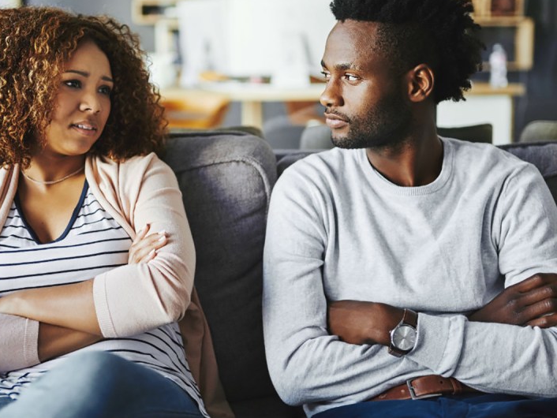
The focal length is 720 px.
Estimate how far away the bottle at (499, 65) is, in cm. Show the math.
Edges: (497, 43), (499, 88)
True size ≈ 36.0 cm
Size in pixels = √((499 - 497)² + (88 - 43)²) = 45 px
Distance from the camera = focal length × true size / size in pixels = 720 × 36.0 / 45 = 576.0 cm
